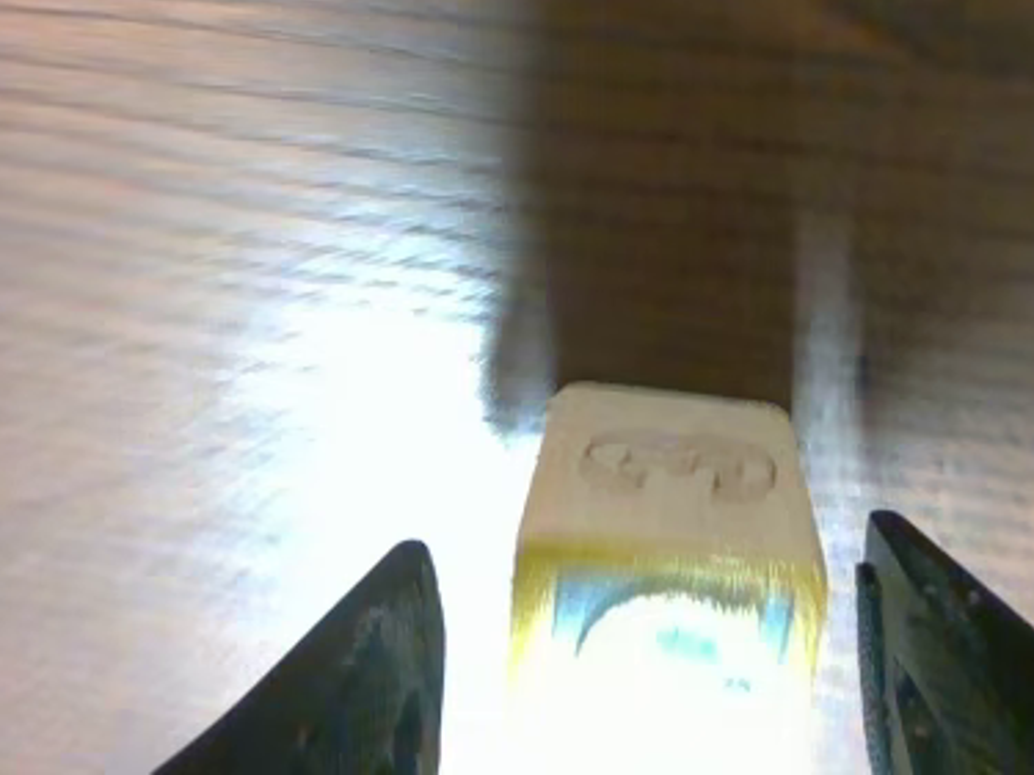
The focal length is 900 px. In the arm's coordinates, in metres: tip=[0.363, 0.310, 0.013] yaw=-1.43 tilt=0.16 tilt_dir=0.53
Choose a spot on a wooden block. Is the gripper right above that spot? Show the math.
Wooden block: pixel (668, 580)
Spot straight below the gripper: (623, 602)
Offset right in the picture ≈ 0.004 m
Offset up in the picture ≈ 0.009 m
Picture right, in the arm's axes = (cos(yaw), sin(yaw)) = (cos(-1.43), sin(-1.43)) = (0.140, -0.990)
Picture up, in the arm's axes = (-sin(yaw), cos(yaw)) = (0.990, 0.140)
Move = offset right · picture right + offset up · picture up = 0.004 · (0.140, -0.990) + 0.009 · (0.990, 0.140) = (0.009, -0.003) m
Goal = tip + move = (0.363, 0.310) + (0.009, -0.003) = (0.372, 0.307) m
Distance to move = √(0.009² + (-0.003)²) = 0.009 m
Lined up (within 0.02 m)? 0.009 < 0.02, so yes
